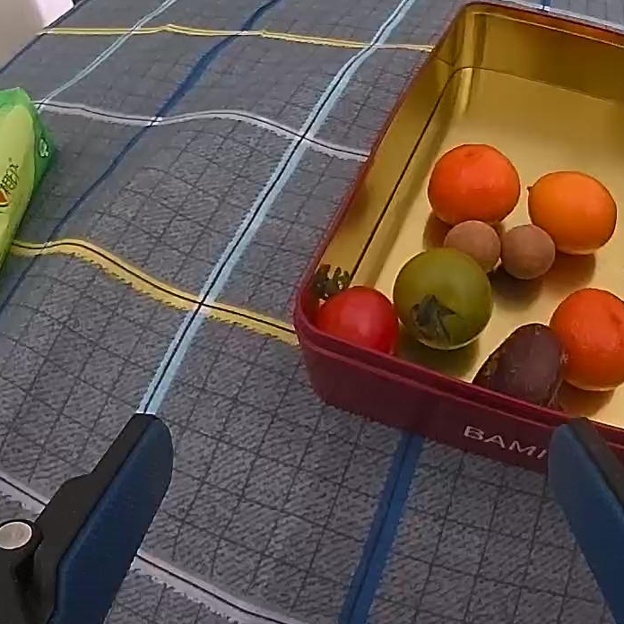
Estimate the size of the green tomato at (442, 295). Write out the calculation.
Actual size ~ 3.8 cm
Opposite edges: (430, 247), (456, 349)
Size in the image = sqrt((456 - 430)**2 + (349 - 247)**2) = 105 px
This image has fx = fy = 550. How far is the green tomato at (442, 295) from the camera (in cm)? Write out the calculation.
Depth = focal length * actual size / size in the image = 550 * 3.8 / 105 = 19.9 cm
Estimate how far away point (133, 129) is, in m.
0.310
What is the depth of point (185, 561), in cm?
16.6
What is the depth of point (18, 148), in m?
0.254
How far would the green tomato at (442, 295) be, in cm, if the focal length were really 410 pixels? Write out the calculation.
Depth = focal length * actual size / size in the image = 410 * 3.8 / 105 = 14.8 cm
